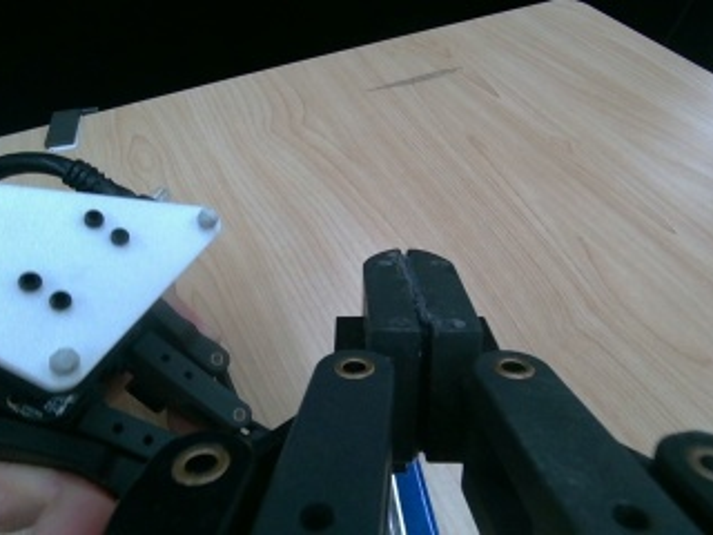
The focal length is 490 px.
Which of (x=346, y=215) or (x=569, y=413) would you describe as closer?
(x=569, y=413)

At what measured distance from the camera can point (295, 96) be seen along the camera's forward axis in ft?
1.317

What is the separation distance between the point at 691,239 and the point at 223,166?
1.030 feet

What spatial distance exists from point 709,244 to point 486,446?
306 mm

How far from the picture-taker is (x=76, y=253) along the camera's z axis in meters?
0.114

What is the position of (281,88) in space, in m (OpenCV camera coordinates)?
(-0.063, -0.152, 0.410)

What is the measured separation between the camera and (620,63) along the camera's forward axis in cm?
42.9

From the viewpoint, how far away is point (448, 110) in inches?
15.24

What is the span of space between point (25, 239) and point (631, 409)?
251 mm

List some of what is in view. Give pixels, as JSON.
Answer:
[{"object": "stapler", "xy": [408, 502]}]

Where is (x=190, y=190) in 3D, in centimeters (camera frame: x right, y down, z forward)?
(-11.3, -5.2, 33.2)

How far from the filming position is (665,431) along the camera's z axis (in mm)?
223

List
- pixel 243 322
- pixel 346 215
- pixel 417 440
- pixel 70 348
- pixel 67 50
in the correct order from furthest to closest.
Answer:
1. pixel 67 50
2. pixel 346 215
3. pixel 243 322
4. pixel 70 348
5. pixel 417 440

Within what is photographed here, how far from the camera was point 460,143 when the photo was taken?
14.17 inches

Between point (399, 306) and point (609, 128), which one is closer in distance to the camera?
point (399, 306)

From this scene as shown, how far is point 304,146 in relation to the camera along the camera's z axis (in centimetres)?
36.1

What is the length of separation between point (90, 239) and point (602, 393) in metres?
0.231

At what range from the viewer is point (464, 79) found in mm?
417
